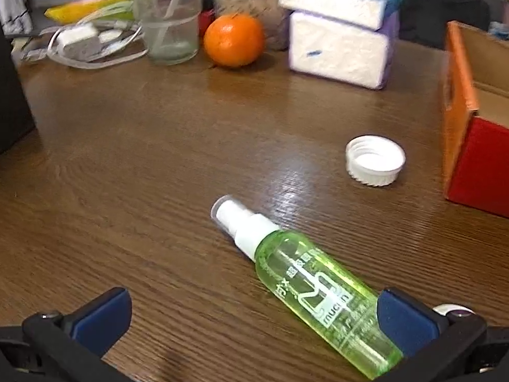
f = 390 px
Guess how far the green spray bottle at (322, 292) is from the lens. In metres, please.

0.167

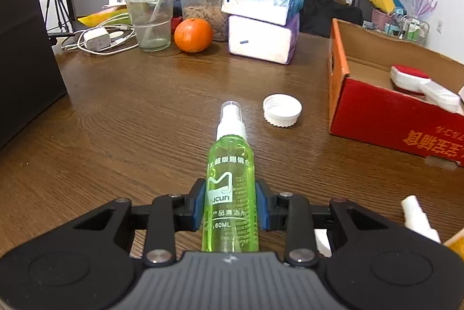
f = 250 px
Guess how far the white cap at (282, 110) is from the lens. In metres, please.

0.258

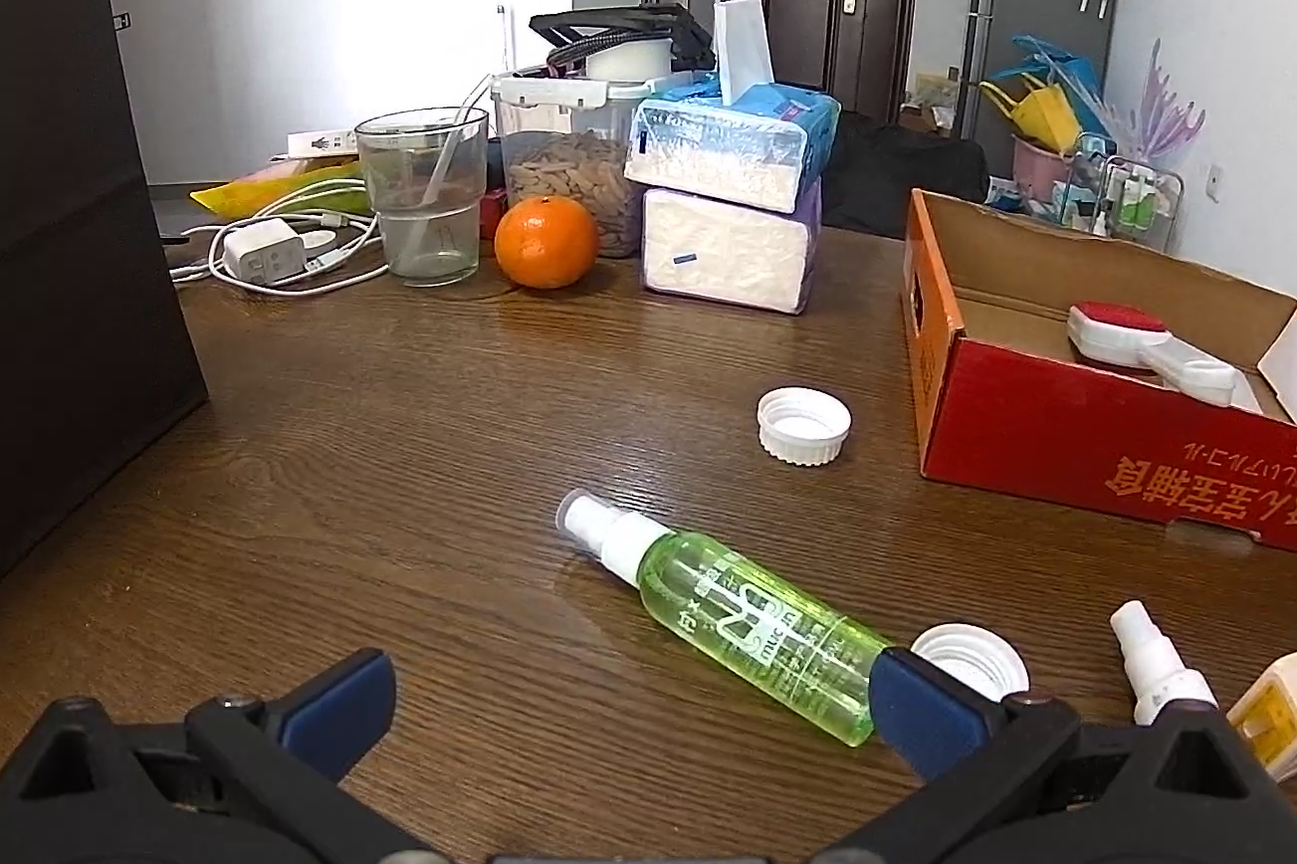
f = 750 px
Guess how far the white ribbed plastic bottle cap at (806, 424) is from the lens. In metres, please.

0.323

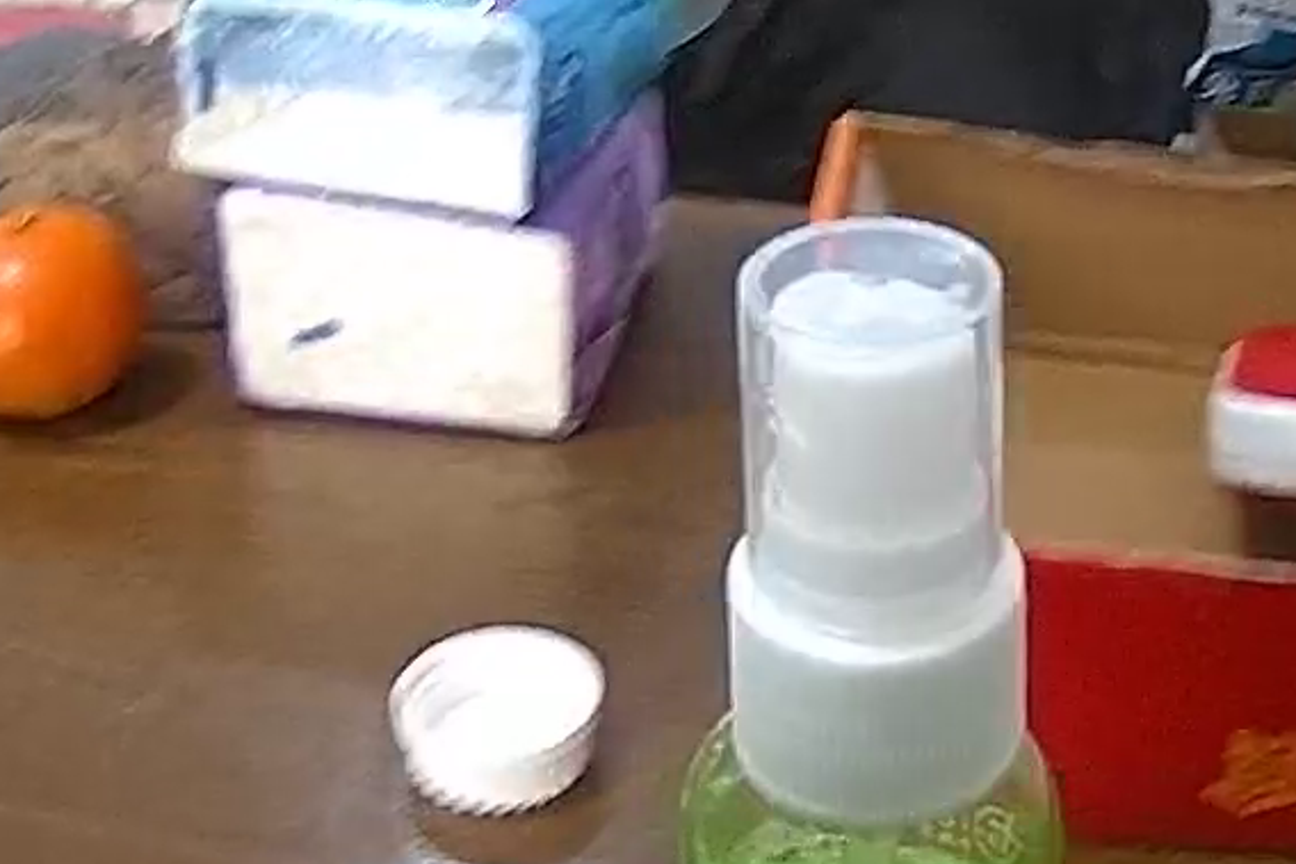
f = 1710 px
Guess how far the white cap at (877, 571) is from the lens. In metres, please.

0.109

